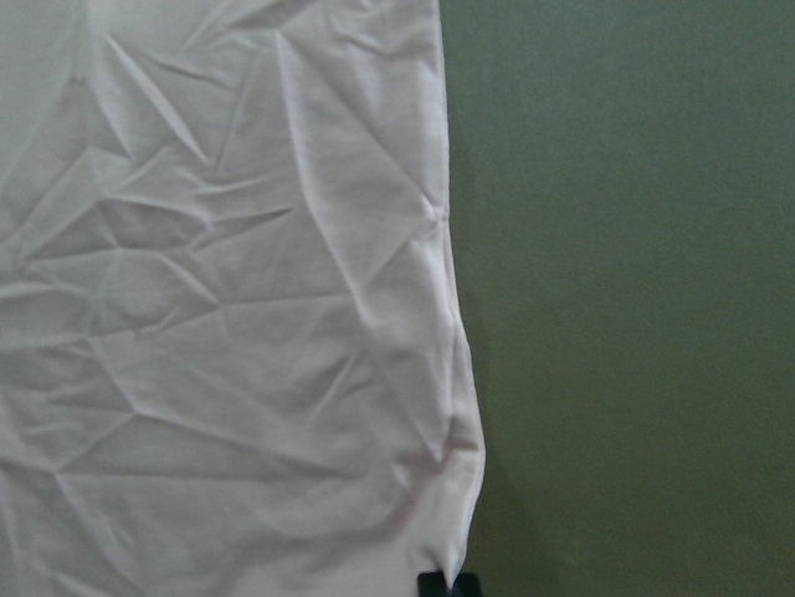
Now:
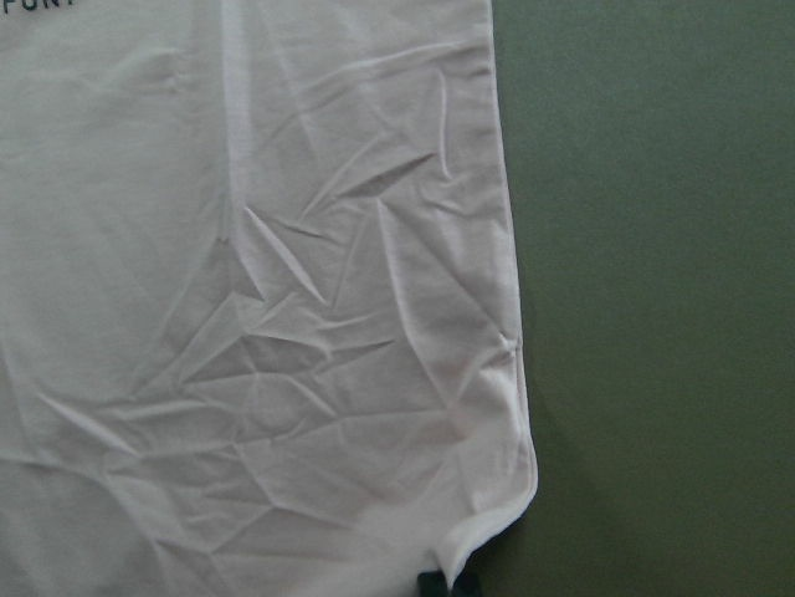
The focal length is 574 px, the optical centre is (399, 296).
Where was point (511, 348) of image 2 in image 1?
[437, 218]
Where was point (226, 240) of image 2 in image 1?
[82, 80]
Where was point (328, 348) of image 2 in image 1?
[209, 218]
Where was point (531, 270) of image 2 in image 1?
[465, 123]
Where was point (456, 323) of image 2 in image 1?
[371, 188]
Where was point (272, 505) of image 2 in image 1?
[135, 413]
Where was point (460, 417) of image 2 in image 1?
[371, 303]
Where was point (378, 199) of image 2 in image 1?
[277, 31]
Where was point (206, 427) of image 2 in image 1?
[53, 316]
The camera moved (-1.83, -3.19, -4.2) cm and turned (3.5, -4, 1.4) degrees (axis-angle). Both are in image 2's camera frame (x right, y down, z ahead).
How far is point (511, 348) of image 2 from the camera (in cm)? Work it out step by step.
Match in image 1: (437, 218)
Lens distortion: small
Without the rotation = (437, 218) rotated by (-3.5, 4, -1.4) degrees = (476, 252)
Disparity in y = 252 - 348 = -96 px
Pixels from centre = 252 - 296 = -44 px
Depth = (focal length * move down - pixels from centre * move ahead) / disparity = (574 * (-3.19) - (-44) * (-4.2)) / (-96) = (-1831.06 - 184.8) / (-96) = -2015.86 / (-96) = 21.0 cm
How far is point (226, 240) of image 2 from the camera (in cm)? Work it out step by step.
Match in image 1: (82, 80)
Lens distortion: small
Without the rotation = (82, 80) rotated by (-3.5, 4, -1.4) degrees = (134, 133)
Disparity in y = 133 - 240 = -107 px
Pixels from centre = 133 - 296 = -163 px
Depth = (focal length * move down - pixels from centre * move ahead) / disparity = (574 * (-3.19) - (-163) * (-4.2)) / (-107) = (-1831.06 - 684.6) / (-107) = -2515.66 / (-107) = 23.5 cm
